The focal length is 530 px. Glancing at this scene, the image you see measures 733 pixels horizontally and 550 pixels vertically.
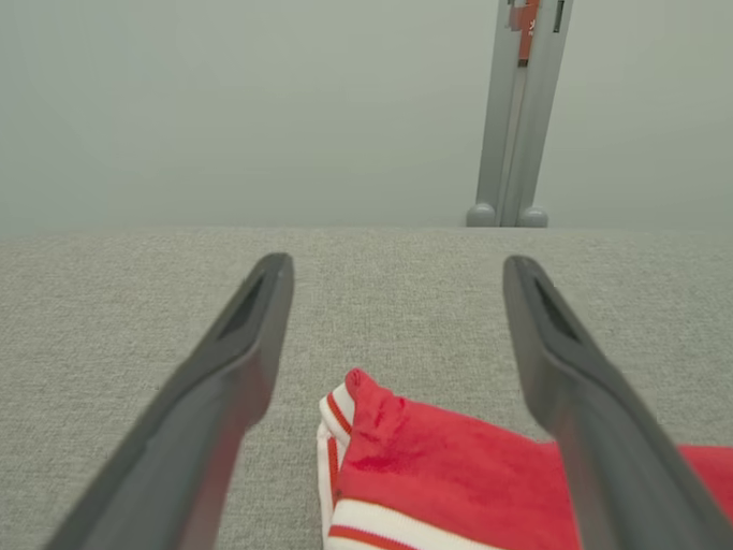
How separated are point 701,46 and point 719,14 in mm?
37

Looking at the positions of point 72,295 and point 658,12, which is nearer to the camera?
point 72,295

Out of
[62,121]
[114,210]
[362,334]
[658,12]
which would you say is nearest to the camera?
[362,334]

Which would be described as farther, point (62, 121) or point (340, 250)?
point (62, 121)

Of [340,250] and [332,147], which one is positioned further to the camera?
[332,147]

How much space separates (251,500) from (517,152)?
22.63 inches

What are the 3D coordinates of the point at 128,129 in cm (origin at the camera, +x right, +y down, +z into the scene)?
(-30.0, -18.5, 65.6)

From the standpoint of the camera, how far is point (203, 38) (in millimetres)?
594

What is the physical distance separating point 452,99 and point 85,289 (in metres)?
0.47

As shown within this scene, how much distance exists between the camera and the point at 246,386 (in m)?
0.08

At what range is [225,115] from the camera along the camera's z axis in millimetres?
644

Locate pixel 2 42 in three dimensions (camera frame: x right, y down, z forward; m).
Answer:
(-0.425, -0.272, 0.596)

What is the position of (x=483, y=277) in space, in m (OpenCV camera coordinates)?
(0.075, 0.001, 0.332)

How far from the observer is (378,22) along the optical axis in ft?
1.91

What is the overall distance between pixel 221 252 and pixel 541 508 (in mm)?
259

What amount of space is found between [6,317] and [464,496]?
0.890 ft

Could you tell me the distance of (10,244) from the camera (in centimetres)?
38.9

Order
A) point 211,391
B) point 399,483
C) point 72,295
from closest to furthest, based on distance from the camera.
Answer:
point 211,391, point 399,483, point 72,295

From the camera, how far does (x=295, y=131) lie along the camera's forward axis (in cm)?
65.7

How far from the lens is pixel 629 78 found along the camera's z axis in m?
0.60

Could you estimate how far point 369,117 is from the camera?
64.5 centimetres

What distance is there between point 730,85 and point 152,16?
68.7 cm

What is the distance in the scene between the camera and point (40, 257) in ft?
1.20
